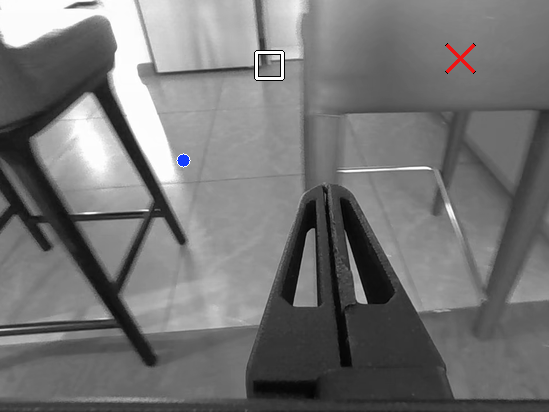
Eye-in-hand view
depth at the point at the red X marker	0.419 metres
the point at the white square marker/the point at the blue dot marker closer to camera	the point at the blue dot marker
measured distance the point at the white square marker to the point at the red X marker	1.890 metres
